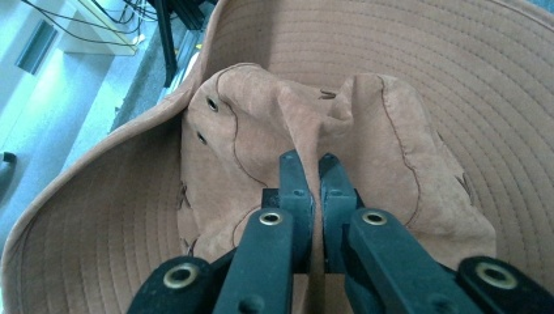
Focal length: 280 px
Looking at this photo, would you say the spot at pixel x=182, y=30 is nearer to the camera than the spot at pixel x=311, y=246? Write 1 for yes and 0 for no. 0
Check whether the distance from the camera to the spot at pixel x=107, y=21 exceeds 7 feet. Write 1 for yes and 0 for no. 0
How far away from the viewer does the spot at pixel x=86, y=87 sit? Reply in plain English. The camera sees the spot at pixel x=86, y=87 at a depth of 5.0 feet.
Does the camera see the spot at pixel x=122, y=85 from a shorter distance than the spot at pixel x=26, y=49? Write 1 for yes and 0 for no. 0
